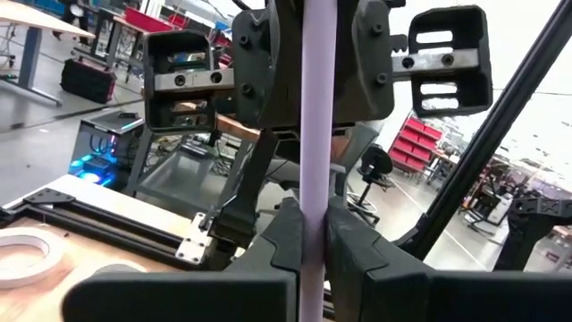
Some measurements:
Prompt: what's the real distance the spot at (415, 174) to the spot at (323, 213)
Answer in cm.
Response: 535.8cm

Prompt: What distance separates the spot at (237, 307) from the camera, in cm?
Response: 3.6cm

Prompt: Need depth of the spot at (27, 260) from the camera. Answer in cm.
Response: 45.3cm

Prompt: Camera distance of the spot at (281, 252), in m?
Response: 0.066m

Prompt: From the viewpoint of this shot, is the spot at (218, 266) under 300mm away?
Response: No

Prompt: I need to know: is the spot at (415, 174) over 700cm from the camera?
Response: No

